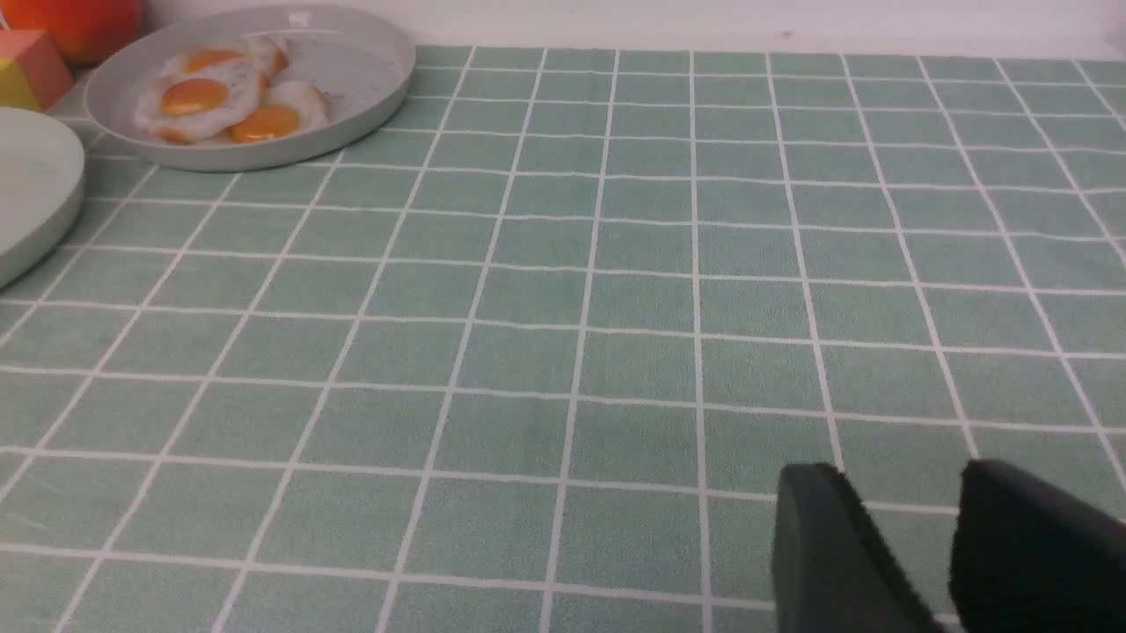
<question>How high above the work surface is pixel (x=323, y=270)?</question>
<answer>Approximately 0 mm.</answer>
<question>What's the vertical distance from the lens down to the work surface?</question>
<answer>Approximately 228 mm.</answer>
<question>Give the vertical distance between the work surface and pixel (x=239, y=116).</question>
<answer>Approximately 15 mm.</answer>
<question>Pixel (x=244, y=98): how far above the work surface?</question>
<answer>Approximately 18 mm.</answer>
